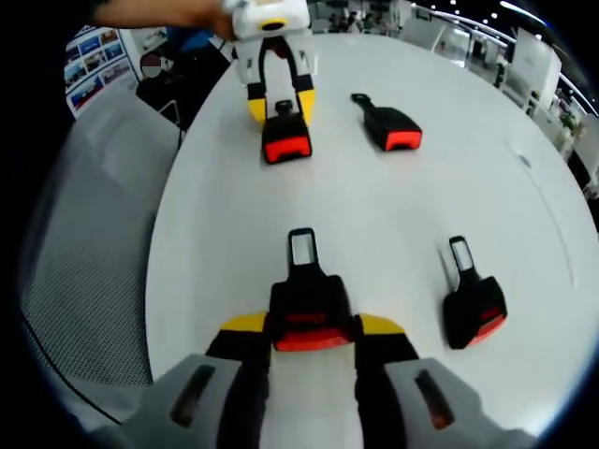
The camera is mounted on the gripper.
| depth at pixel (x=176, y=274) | 0.154 meters |
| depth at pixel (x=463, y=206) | 0.151 meters |
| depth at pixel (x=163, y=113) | 1.173 meters |
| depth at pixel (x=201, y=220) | 0.179 meters |
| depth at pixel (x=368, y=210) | 0.161 meters |
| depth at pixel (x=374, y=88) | 0.283 meters |
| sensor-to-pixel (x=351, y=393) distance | 0.097 meters |
